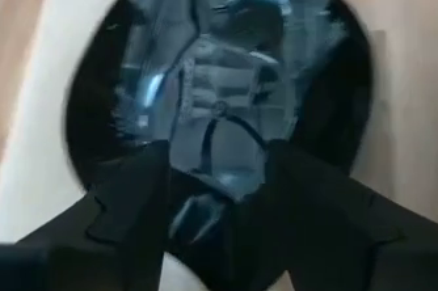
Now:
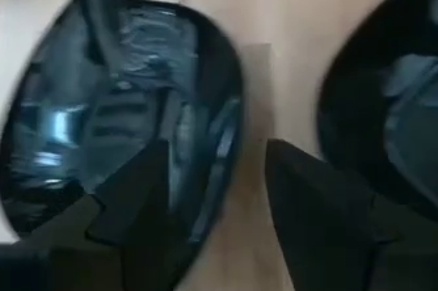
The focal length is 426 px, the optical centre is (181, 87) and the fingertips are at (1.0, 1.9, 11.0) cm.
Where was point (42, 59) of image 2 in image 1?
[128, 10]
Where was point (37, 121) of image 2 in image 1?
[133, 84]
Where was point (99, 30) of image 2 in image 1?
out of view
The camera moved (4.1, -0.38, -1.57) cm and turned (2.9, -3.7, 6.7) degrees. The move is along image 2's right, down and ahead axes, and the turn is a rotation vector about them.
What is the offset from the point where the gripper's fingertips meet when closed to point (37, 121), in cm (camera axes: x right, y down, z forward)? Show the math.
Same point in image 1: (133, 84)
Lens distortion: small
With the camera's turn undone = (133, 84) rotated by (-2.9, 3.7, -6.7) degrees = (162, 109)
Parallax in x = 162 - 37 = 125 px
Pixels from centre = 162 - 181 = -19 px
Depth = (focal length × move right - pixels from centre × move ahead) / parallax = (426 × 4.1 - (-19) × (-1.57)) / 125 = (1746.6 - 29.83) / 125 = 1716.77 / 125 = 13.7 cm
Right of the camera = (x - centre x) × depth / focal length = (37 - 181) × 13.7 / 426 = -4.6 cm
Down from the camera = (y - centre y) × depth / focal length = (121 - 87) × 13.7 / 426 = 1.1 cm
From the fingertips = (right, down, depth) - fingertips = (-4.6, 1.1, 13.7) - (1.0, 1.9, 11.0) = (-5.6, -0.8, 2.7) cm
Is that point where the fingertips would close? no
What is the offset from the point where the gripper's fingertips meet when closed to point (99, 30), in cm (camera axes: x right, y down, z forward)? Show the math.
Same point in image 1: out of view, so can't triangulate
Depth ≈ 13.8 cm
Right of the camera = (x - centre x) × depth / focal length = (99 - 181) × 13.8 / 426 = -2.7 cm
Down from the camera = (y - centre y) × depth / focal length = (30 - 87) × 13.8 / 426 = -1.8 cm
From the fingertips = (right, down, depth) - fingertips = (-2.7, -1.8, 13.8) - (1.0, 1.9, 11.0) = (-3.7, -3.7, 2.8) cm
Is that point where the fingertips would close? no
